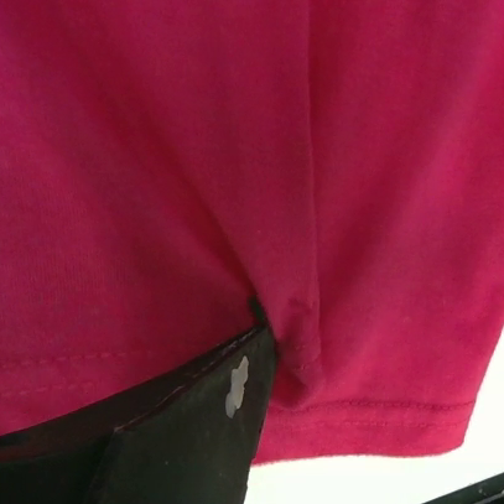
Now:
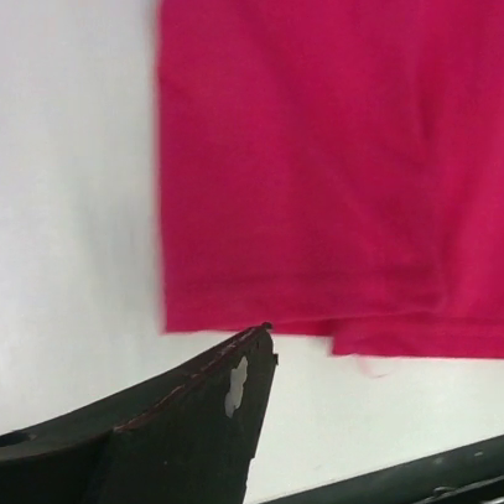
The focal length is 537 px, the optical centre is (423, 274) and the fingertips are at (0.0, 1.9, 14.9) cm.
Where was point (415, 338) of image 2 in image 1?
[274, 435]
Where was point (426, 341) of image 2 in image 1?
[291, 437]
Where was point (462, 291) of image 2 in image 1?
[352, 365]
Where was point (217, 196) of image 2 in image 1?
out of view
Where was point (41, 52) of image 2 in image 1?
out of view
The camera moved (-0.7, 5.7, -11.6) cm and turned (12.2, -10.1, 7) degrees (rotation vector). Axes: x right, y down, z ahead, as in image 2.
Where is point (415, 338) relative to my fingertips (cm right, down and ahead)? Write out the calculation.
Same point in image 1: (274, 435)
Lens distortion: small
Corrected for the turn = (274, 435) rotated by (-12.2, 10.1, -7) degrees = (392, 576)
Shift in y = 576 - 338 = 238 px
Pixels from centre = 576 - 274 = 302 px
Depth = (focal length * move down - pixels from centre * move ahead) / shift = (537 * 5.7 - 302 * (-11.6)) / 238 = (3060.9 - (-3503.2)) / 238 = 6564.1 / 238 = 27.6 cm
Right of the camera = (x - centre x) * depth / focal length = (415 - 423) * 27.6 / 537 = -0.4 cm
Down from the camera = (y - centre y) * depth / focal length = (338 - 274) * 27.6 / 537 = 3.3 cm
Offset = (right, down, depth) - fingertips = (-0.4, 3.3, 27.6) - (0.0, 1.9, 14.9) = (-0.4, 1.4, 12.7) cm
Between the fingers? no
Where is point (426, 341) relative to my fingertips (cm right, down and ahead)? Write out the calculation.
Same point in image 1: (291, 437)
Lens distortion: small
Corrected for the turn = (291, 437) rotated by (-12.2, 10.1, -7) degrees = (410, 577)
Shift in y = 577 - 341 = 236 px
Pixels from centre = 577 - 274 = 303 px
Depth = (focal length * move down - pixels from centre * move ahead) / shift = (537 * 5.7 - 303 * (-11.6)) / 236 = (3060.9 - (-3514.8)) / 236 = 6575.7 / 236 = 27.9 cm
Right of the camera = (x - centre x) * depth / focal length = (426 - 423) * 27.9 / 537 = 0.2 cm
Down from the camera = (y - centre y) * depth / focal length = (341 - 274) * 27.9 / 537 = 3.5 cm
Offset = (right, down, depth) - fingertips = (0.2, 3.5, 27.9) - (0.0, 1.9, 14.9) = (0.2, 1.6, 13.0) cm
Between the fingers? no
